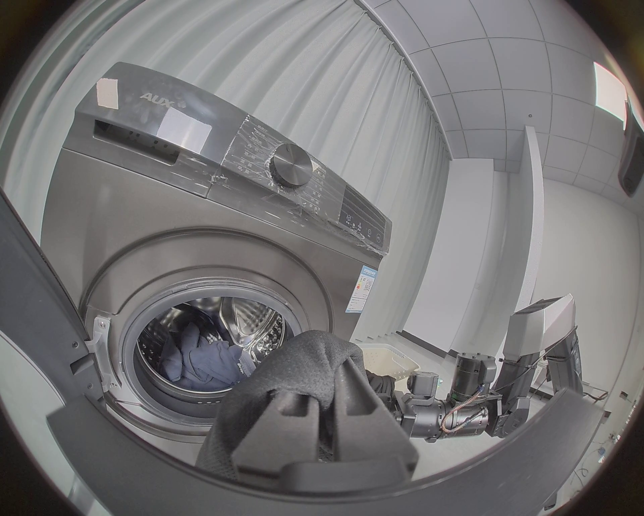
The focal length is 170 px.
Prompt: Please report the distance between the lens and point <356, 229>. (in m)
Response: 0.32

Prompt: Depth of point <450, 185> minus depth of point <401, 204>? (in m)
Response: 0.83

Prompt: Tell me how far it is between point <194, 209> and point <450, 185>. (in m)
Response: 3.23

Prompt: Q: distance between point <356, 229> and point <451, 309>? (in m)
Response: 2.39

